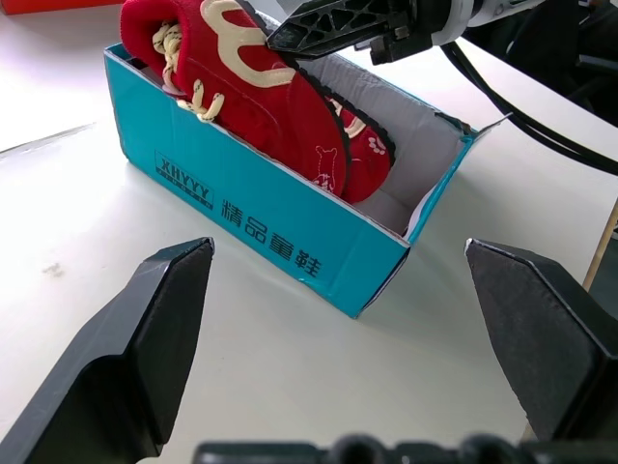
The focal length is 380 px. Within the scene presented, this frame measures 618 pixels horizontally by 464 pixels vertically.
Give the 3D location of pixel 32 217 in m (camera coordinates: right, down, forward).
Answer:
(-0.171, -0.010, 0.234)

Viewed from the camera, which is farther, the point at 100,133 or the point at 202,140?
the point at 100,133

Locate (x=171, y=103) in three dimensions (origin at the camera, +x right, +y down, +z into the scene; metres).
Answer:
(-0.077, -0.073, 0.213)

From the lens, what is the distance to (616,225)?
376 mm

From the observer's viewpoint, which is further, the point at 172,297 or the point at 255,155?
the point at 255,155

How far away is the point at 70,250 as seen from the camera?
0.23 meters

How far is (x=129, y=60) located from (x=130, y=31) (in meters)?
0.03

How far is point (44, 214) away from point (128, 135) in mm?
72

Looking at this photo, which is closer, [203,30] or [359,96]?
[203,30]

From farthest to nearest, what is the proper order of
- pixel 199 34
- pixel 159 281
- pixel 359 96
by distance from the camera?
pixel 359 96
pixel 199 34
pixel 159 281

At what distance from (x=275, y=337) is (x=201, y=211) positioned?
10.1 cm

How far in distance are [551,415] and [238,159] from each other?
179mm

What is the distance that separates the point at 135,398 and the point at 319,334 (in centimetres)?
17.3

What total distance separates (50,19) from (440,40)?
0.36 meters

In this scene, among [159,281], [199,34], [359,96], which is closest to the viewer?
[159,281]

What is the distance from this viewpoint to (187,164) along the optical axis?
237mm

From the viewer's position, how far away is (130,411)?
2.53 inches

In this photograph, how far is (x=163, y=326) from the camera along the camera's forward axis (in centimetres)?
7.0

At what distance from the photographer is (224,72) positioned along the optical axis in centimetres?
19.6

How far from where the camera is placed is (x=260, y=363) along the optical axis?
0.21m

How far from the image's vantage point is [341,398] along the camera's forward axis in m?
0.21

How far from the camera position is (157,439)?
0.07 meters

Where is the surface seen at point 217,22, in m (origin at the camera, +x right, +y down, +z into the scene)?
(-0.047, -0.109, 0.195)
